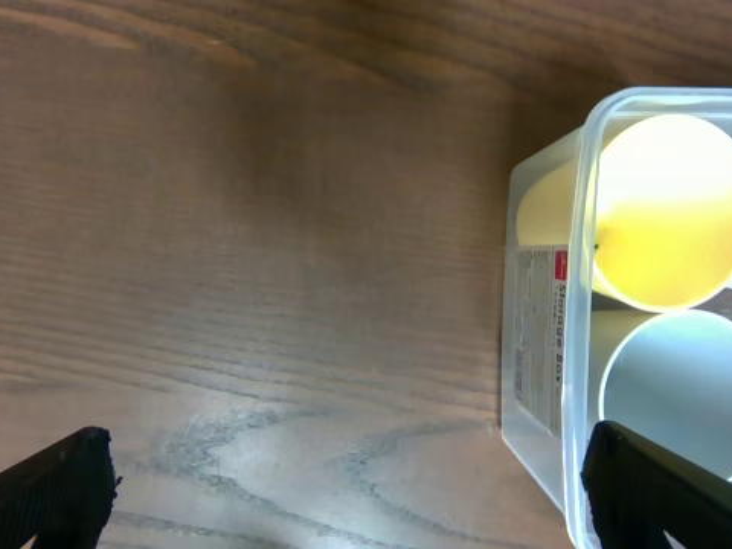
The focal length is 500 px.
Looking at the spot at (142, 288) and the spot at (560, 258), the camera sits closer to the spot at (560, 258).
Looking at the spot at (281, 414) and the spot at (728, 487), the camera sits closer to the spot at (728, 487).
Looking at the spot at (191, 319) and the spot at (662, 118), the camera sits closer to the spot at (662, 118).
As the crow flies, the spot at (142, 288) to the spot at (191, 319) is 0.03 meters.
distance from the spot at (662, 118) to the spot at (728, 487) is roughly 0.17 meters
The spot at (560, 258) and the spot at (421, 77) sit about 0.13 meters from each other.
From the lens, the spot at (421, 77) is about 0.27 meters away.
